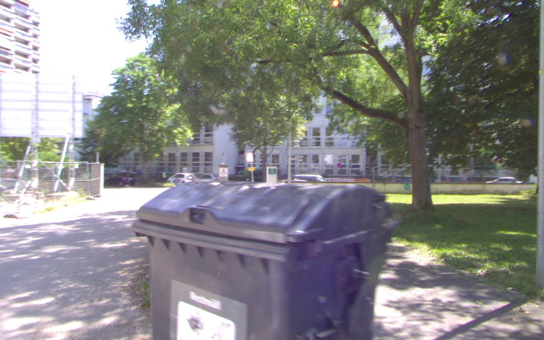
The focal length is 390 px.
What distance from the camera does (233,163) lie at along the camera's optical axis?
5644cm

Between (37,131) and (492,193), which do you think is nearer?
(37,131)

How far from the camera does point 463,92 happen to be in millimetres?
17993

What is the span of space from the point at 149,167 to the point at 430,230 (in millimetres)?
47162

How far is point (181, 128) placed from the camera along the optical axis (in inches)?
1658

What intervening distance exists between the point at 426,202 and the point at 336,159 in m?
44.0

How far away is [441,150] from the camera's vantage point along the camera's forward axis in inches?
580

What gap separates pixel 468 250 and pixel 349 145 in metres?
48.3

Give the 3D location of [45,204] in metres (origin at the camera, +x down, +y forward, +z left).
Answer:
(1.52, 17.39, 10.46)

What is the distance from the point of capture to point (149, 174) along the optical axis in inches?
2036

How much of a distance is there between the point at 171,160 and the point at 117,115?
13.0m

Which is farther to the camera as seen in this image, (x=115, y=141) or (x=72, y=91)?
(x=115, y=141)

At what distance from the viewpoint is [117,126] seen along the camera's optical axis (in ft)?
128

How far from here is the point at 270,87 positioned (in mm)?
10036

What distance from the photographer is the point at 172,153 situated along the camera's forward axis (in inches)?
2027

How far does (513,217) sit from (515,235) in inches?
148

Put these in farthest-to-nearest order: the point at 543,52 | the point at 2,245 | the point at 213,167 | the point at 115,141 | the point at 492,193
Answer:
the point at 213,167
the point at 115,141
the point at 492,193
the point at 2,245
the point at 543,52

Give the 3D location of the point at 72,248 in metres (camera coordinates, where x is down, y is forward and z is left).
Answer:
(1.55, 7.78, 4.12)

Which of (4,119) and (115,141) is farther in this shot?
(115,141)

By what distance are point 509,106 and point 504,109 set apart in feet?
8.75

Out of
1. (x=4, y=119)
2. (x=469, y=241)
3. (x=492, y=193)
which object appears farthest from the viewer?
(x=492, y=193)

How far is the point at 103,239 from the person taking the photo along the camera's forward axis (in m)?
8.77

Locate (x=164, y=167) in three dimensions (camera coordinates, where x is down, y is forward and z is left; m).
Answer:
(-0.38, 52.83, 14.82)
